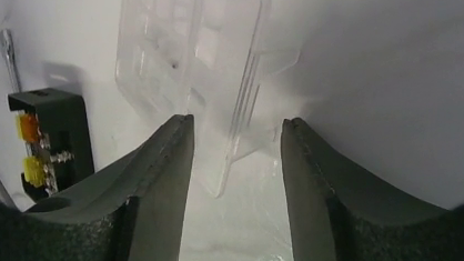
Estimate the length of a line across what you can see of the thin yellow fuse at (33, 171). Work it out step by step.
Actual size ≈ 2.5 cm
Edge pixels: (30, 157), (37, 187)
Apparent size = √((37 - 30)² + (187 - 157)²) = 31 px
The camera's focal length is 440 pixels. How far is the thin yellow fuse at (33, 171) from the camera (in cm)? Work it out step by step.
Distance from the camera = focal length · actual size / apparent size = 440 · 2.5 / 31 = 35.5 cm
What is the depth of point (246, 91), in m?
0.172
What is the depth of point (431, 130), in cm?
11.6
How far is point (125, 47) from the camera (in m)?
0.248
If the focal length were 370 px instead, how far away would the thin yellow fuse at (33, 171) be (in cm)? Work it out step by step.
Distance from the camera = focal length · actual size / apparent size = 370 · 2.5 / 31 = 29.8 cm
